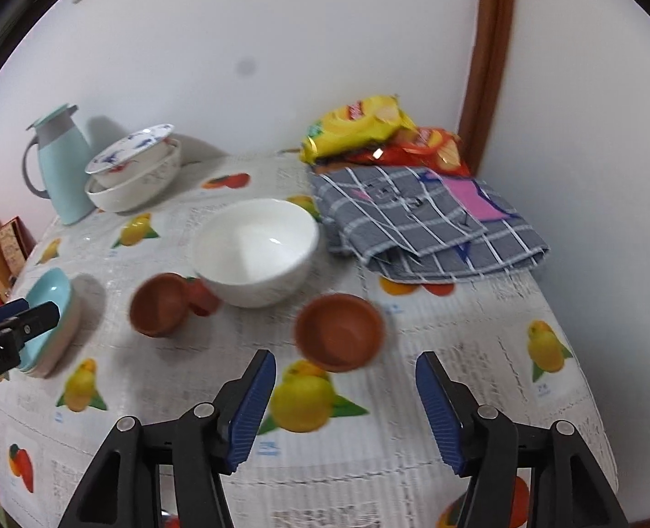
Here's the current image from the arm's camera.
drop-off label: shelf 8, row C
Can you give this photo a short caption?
Bowls, a jug and packets on a fruit-print tablecloth
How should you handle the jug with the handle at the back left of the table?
Hold it by its handle, keeping it upright.
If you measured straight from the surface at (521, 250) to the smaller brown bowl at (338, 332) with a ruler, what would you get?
22.6 centimetres.
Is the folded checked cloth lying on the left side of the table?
No, it's on the right side.
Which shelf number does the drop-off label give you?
Shelf 8
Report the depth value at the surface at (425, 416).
18.7 centimetres.
